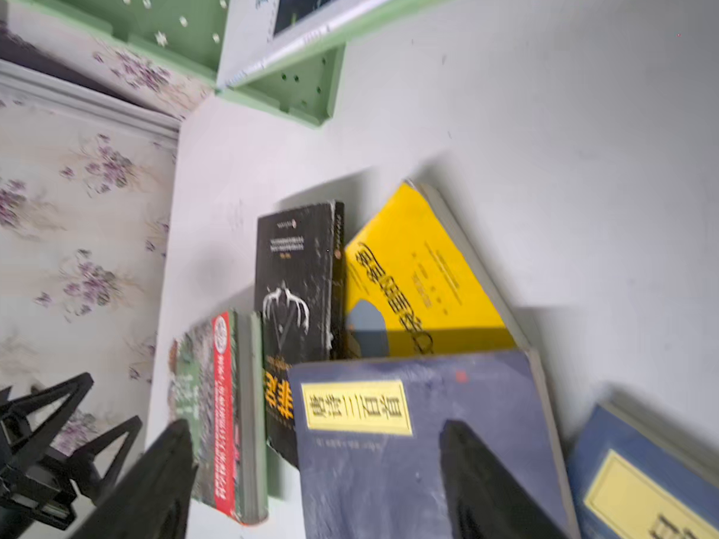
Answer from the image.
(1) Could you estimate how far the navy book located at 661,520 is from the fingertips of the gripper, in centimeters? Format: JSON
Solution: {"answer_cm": 18.2}
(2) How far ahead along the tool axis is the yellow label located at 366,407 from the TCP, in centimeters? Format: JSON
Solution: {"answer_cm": 12.8}
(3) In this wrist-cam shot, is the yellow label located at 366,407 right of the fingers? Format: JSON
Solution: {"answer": true}
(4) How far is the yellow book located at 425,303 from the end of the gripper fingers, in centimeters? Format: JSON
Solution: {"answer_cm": 19.9}
